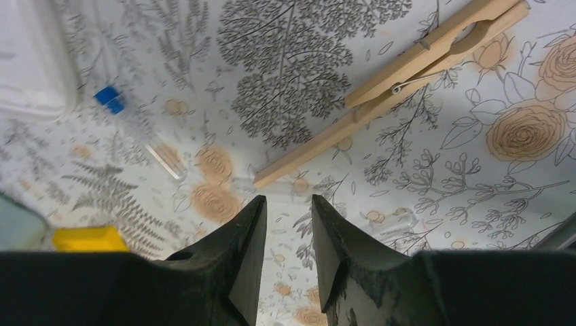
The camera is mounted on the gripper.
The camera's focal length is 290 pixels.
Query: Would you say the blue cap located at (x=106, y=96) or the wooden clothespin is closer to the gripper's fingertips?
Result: wooden clothespin
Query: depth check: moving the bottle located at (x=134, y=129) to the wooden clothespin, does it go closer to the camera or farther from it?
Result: closer
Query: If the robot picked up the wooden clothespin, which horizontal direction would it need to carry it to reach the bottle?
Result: left
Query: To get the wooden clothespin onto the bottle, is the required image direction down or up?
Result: down
